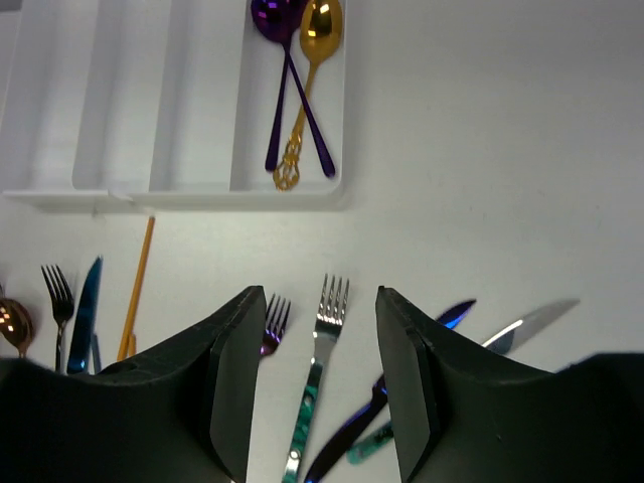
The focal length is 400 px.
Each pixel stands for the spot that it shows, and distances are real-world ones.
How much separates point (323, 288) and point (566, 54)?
0.314m

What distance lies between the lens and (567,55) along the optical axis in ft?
1.202

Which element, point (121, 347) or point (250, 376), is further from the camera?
point (121, 347)

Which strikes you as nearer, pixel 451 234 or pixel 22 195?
pixel 451 234

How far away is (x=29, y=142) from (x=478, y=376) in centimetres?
51.6

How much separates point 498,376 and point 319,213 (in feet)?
1.038

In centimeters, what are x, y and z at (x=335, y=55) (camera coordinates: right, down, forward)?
(1.7, -18.5, 39.7)

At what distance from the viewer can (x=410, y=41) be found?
1.287ft

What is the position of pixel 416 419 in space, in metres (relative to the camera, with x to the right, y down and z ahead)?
(0.021, 0.038, 0.084)

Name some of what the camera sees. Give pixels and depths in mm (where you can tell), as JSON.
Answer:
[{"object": "gold spoon", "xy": [320, 30], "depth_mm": 381}, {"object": "purple spoon", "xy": [270, 13]}, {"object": "teal-handled fork", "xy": [320, 352], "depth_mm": 353}]

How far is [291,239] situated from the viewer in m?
0.375

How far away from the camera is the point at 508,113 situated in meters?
0.365

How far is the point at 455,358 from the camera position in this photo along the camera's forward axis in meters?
0.078

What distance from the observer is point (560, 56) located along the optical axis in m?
0.367

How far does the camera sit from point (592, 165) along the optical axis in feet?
1.135

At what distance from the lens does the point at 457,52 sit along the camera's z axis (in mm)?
383

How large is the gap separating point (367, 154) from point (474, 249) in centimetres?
13.1
